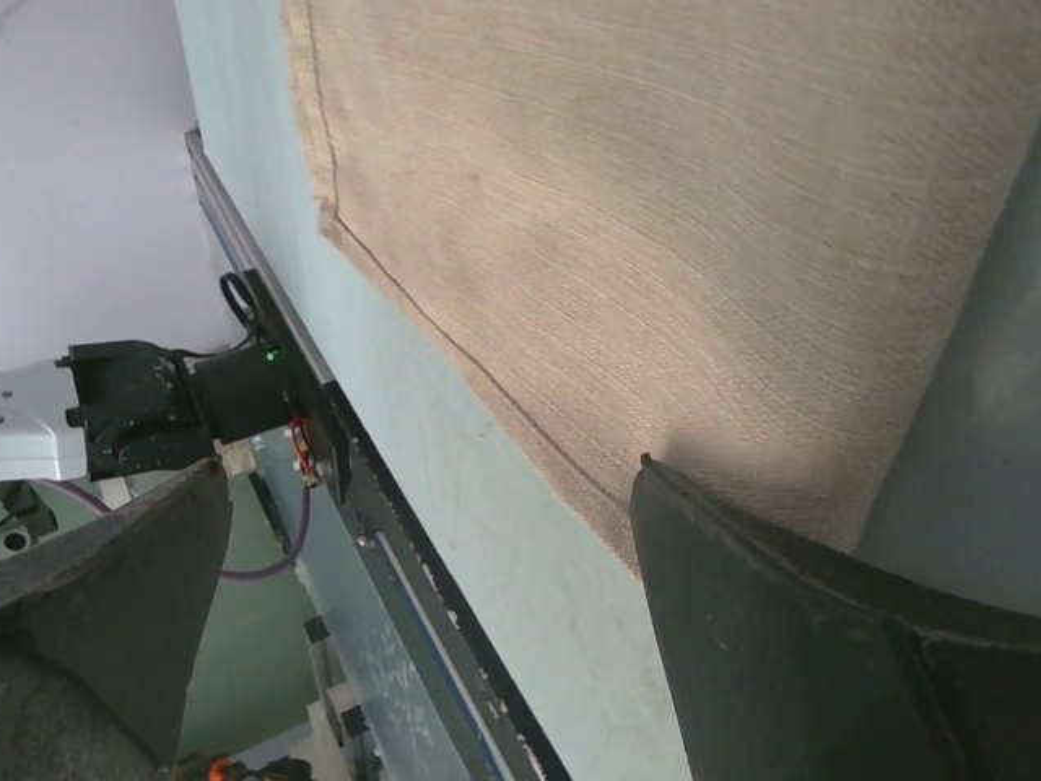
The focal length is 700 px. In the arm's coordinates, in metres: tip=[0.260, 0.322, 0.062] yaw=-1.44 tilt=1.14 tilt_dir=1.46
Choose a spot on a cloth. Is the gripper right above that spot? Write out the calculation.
Cloth: at (662, 194)
Going straight down, the gripper lands at: (600, 412)
Error right in the picture ≈ 0.005 m
Error up in the picture ≈ 0.056 m
Picture right, in the arm's axes = (cos(yaw), sin(yaw)) = (cos(-1.44), sin(-1.44)) = (0.130, -0.991)
Picture up, in the arm's axes = (-sin(yaw), cos(yaw)) = (0.991, 0.130)
Move = error right × picture right + error up × picture up = 0.005 × (0.130, -0.991) + 0.056 × (0.991, 0.130) = (0.056, 0.002) m
New position = tip + move = (0.260, 0.322) + (0.056, 0.002) = (0.316, 0.324) m
Length of the move = √(0.056² + 0.002²) = 0.056 m
Lined up (within 0.02 m)? 0.056 ≥ 0.02, so no
